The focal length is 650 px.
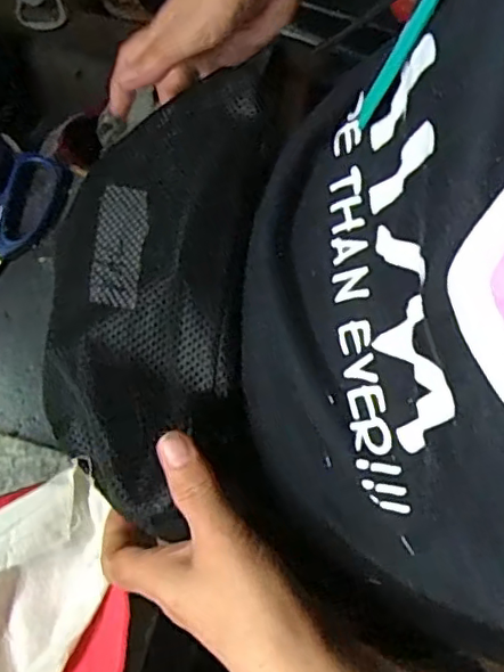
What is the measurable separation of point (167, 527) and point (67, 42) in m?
1.304

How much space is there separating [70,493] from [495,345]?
0.263 meters

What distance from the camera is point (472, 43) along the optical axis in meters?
0.172

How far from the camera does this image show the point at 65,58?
1.387 metres

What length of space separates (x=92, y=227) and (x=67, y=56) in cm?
116.4

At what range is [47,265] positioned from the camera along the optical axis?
17.85 inches

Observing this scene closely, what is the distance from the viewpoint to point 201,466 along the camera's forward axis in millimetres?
287

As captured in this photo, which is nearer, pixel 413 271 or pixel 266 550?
pixel 413 271

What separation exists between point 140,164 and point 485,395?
11.83 inches

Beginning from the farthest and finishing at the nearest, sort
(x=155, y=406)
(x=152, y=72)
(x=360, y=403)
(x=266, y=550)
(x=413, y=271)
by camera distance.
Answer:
1. (x=152, y=72)
2. (x=155, y=406)
3. (x=266, y=550)
4. (x=360, y=403)
5. (x=413, y=271)

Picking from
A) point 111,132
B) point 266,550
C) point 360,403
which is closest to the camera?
point 360,403

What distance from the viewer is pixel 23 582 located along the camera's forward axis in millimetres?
365

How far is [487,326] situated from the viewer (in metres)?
0.165

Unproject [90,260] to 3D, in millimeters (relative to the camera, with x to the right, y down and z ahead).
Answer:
(-96, -45, 386)

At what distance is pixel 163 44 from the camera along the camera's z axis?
0.381 meters

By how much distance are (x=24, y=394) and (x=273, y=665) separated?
0.255m

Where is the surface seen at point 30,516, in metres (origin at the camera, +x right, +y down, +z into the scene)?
(-0.118, 0.097, 0.346)

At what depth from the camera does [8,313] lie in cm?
44.2

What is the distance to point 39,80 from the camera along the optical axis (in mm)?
1400

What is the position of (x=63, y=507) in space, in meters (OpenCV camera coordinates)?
(-0.102, 0.093, 0.352)

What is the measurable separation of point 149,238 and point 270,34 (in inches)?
6.25

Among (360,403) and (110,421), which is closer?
(360,403)

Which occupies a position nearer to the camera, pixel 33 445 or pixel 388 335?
pixel 388 335
